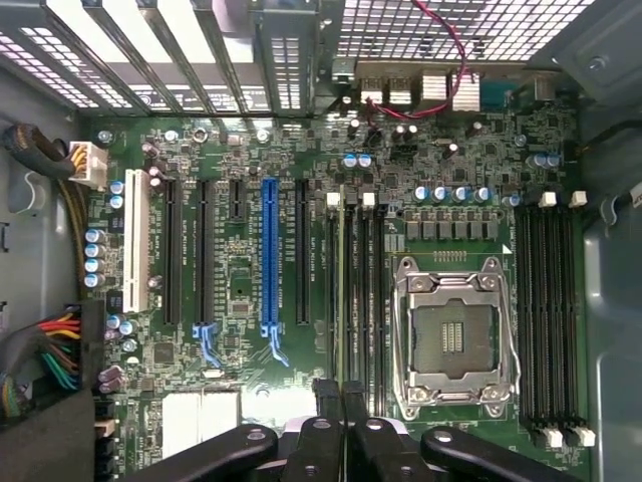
[request] Does the surface at (201, 83) fall at a range of less than 50 centimeters from the camera?
[reply] yes
[request] Camera-to-surface at (458, 37) range? No need to be exact.
[reply] 20 centimeters
[request] Estimate the distance from the camera to the surface at (266, 42). No need to be exact.
[reply] 17 centimeters
[request] What is the true 3D distance from the surface at (82, 281) to the surface at (530, 18)? No need to be exact.
[reply] 28 centimeters
[request] The surface at (530, 18) is how far from the camera? No need to be exact.
[reply] 18 centimeters
